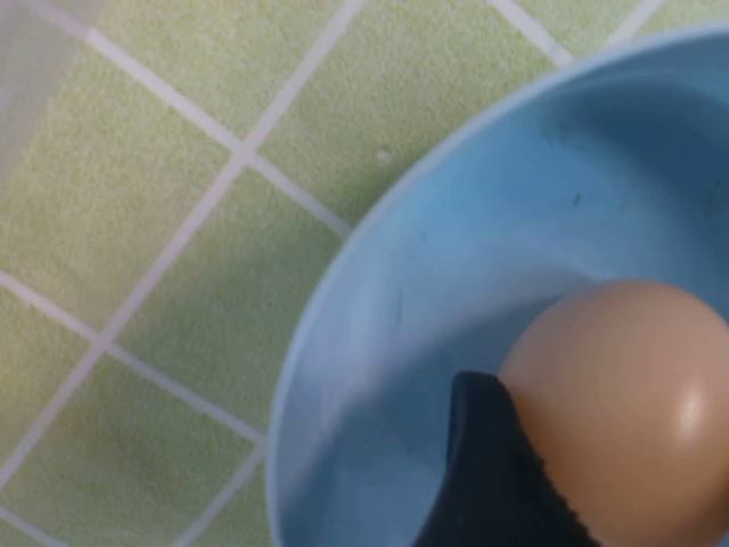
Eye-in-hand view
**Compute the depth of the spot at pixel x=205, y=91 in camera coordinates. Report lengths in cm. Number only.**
11.2

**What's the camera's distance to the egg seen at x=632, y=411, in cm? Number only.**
10.4

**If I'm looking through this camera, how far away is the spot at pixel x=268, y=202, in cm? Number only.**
11.9

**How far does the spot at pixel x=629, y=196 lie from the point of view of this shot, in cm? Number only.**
12.4

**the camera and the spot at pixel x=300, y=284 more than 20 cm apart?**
No

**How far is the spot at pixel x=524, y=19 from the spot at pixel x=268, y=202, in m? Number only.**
0.051

